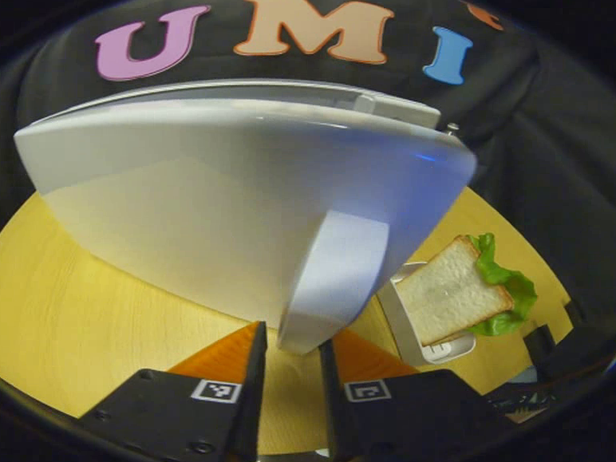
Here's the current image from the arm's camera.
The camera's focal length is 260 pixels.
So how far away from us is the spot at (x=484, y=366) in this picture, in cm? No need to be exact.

23 cm

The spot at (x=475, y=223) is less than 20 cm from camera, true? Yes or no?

no

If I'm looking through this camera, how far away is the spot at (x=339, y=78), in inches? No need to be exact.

20 in

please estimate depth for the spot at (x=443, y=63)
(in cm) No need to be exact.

44 cm

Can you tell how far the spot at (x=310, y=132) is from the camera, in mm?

67 mm

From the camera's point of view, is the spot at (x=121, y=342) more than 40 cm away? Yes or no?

no

